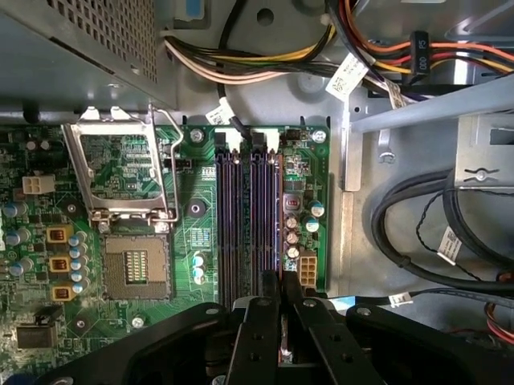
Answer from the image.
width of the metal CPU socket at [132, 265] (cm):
3.9
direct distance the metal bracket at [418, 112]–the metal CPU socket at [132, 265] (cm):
17.5
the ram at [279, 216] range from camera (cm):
18.6
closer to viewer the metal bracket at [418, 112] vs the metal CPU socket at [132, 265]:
metal bracket
